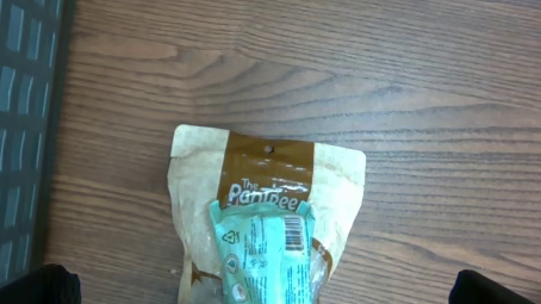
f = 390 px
depth of the surface at (116, 64): 316 mm
distance camera to the surface at (85, 131): 315 mm
viewer distance to the surface at (464, 126): 318 mm
the surface at (458, 81) distance to camera: 318 mm
the surface at (322, 98) depth value: 317 mm
camera-to-surface at (430, 125) distance: 318 mm
